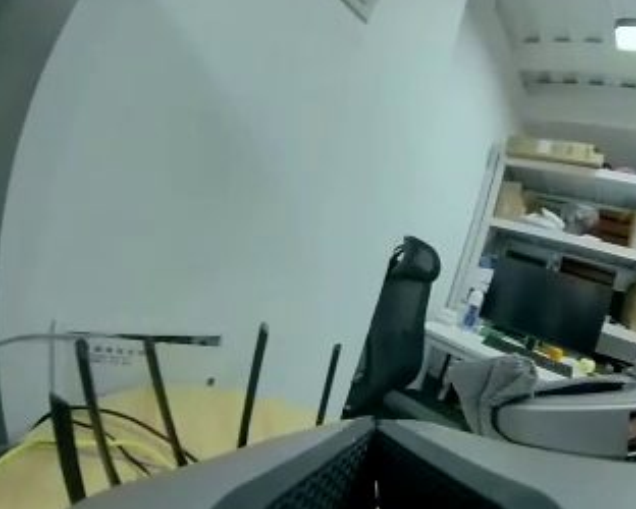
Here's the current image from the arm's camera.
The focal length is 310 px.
Quick one: depth of the tabletop at column 213, row 412?
1: 10 in
2: 20 in
3: 5 in
4: 39 in
-> 2
Tell me if the point at column 166, row 11 is farther away than the point at column 251, row 237.
1: Yes
2: No
-> 2
What is the distance between the camera and the point at column 182, row 125?
1: 42 in
2: 19 in
3: 9 in
-> 2
The point at column 539, row 137 — depth?
1: 241 in
2: 86 in
3: 144 in
-> 2
Which sits in front relative to the camera, the point at column 361, row 200 or the point at column 512, row 292?
1: the point at column 512, row 292
2: the point at column 361, row 200
-> 2
Estimate how far from the lens the point at column 153, row 60 is.
1: 9 in
2: 17 in
3: 5 in
4: 32 in
-> 2
